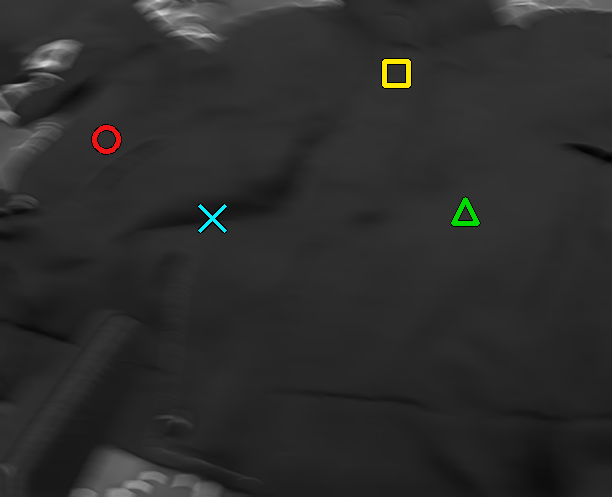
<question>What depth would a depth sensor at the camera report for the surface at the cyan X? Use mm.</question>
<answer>305 millimetres</answer>
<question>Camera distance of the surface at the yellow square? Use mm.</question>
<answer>550 millimetres</answer>
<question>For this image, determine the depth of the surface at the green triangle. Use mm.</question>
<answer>234 millimetres</answer>
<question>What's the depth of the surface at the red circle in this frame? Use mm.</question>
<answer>382 millimetres</answer>
